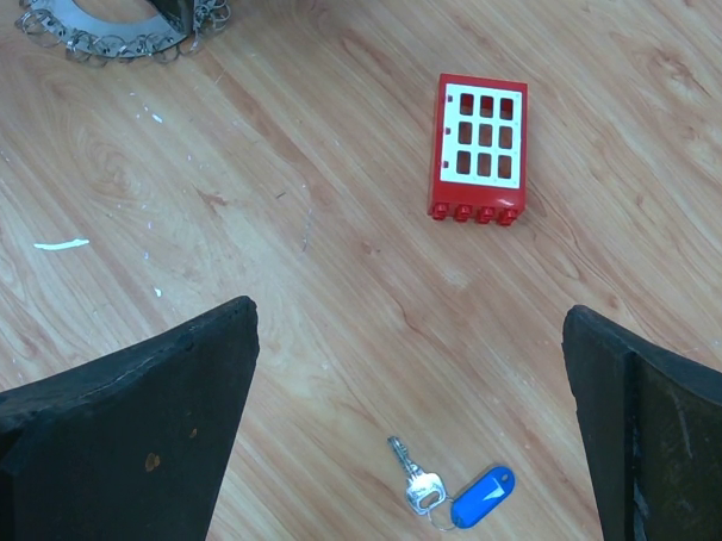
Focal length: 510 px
**Question:** Turning the camera which way, right or left, would fail to move the keys at column 483, row 497 toward the centre of the frame?
**Answer:** left

**Question:** To tow the keys at column 483, row 497 further from the centre of the photo, which side of it should the rope be tied to, left or right?
**Answer:** right

**Question:** In pixel coordinates where y counts downward from the top row, which of the red block at column 478, row 148 or the keys at column 483, row 497 has the smaller y value?
**Answer:** the red block

